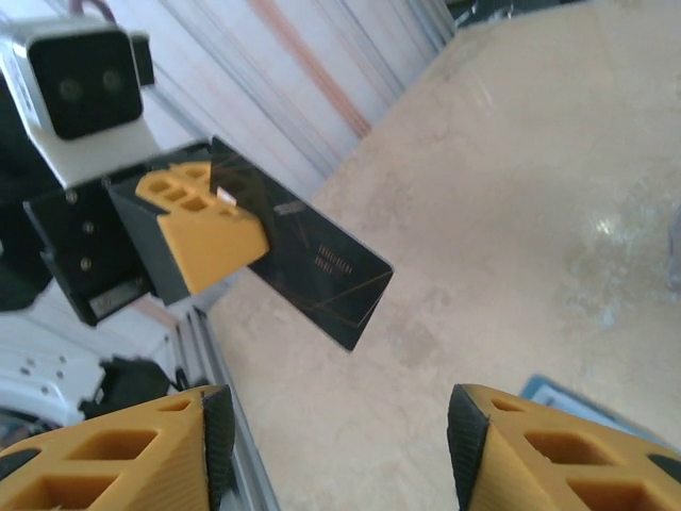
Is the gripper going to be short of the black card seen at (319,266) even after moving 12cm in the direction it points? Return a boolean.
False
